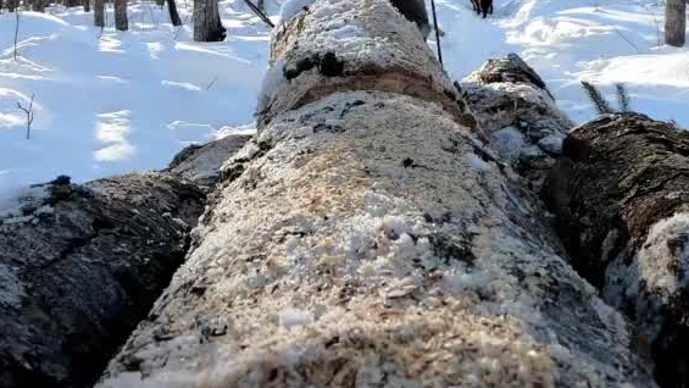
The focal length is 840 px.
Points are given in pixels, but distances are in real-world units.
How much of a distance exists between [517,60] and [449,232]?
235 centimetres

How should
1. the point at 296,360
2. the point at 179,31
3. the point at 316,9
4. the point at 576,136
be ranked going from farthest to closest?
the point at 179,31 > the point at 316,9 > the point at 576,136 > the point at 296,360

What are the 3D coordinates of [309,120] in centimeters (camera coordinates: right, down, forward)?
(-7, -15, 168)

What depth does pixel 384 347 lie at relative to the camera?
0.78m

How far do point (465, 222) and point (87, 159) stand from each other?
2.32m

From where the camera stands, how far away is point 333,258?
99 cm

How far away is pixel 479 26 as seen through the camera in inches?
501

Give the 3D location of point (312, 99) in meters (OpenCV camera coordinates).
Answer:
(-0.07, -0.22, 1.90)

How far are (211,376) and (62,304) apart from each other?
0.56 meters

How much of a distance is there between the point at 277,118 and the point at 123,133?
202cm

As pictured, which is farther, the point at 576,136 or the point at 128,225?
the point at 576,136

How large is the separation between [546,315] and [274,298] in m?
0.30

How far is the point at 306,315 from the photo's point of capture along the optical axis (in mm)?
854

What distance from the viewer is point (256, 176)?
4.90 ft

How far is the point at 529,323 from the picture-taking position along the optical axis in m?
0.89

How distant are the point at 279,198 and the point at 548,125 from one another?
5.03 feet

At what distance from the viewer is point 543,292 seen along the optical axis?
999 millimetres

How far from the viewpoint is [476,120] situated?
216 cm

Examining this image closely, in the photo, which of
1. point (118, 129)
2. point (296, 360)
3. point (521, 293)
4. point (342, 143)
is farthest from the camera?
point (118, 129)

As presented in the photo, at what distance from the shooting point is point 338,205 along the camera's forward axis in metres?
1.15

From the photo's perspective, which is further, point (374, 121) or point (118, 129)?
point (118, 129)

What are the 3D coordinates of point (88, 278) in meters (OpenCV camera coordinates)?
(-0.40, 0.13, 1.34)

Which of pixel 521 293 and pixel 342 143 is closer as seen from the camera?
pixel 521 293
